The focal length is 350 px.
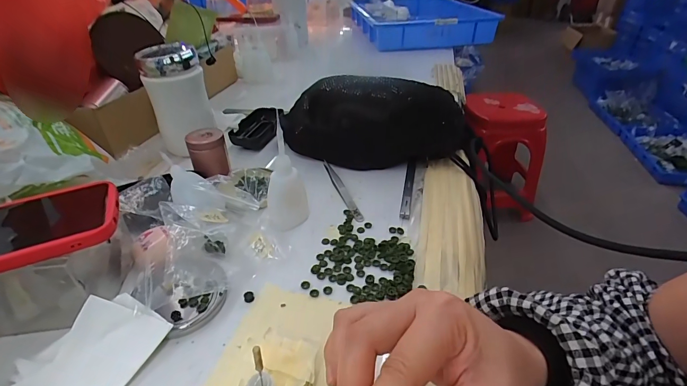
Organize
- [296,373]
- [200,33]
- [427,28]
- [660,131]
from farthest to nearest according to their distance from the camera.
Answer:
1. [660,131]
2. [427,28]
3. [200,33]
4. [296,373]

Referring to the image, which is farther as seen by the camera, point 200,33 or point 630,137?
point 630,137

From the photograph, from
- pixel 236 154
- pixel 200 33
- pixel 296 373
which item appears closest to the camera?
pixel 296 373

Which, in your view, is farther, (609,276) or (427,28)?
(427,28)

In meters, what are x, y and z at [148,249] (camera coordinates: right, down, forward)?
(-0.183, 0.053, 0.327)

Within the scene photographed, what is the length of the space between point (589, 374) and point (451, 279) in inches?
4.85

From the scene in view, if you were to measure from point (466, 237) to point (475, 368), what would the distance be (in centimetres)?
20.5

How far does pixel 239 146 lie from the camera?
52.3 centimetres

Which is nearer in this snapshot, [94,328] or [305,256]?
[94,328]

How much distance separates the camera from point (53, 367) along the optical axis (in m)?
0.246

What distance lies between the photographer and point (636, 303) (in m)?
0.293

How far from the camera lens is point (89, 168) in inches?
14.89

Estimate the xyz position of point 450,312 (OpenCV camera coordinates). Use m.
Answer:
(0.054, 0.060, 0.176)

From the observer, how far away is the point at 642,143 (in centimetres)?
203.4

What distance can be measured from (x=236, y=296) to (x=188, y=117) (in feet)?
0.921

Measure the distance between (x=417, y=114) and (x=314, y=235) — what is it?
8.57 inches

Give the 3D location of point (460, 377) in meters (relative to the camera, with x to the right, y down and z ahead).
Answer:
(0.058, 0.091, 0.173)

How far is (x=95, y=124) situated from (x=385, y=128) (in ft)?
1.288

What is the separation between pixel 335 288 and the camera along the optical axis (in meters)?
0.315

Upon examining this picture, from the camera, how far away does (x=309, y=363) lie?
22.3cm

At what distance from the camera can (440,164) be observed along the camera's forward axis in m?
0.477

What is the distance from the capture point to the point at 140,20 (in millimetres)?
507

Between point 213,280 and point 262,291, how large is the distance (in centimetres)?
4.6
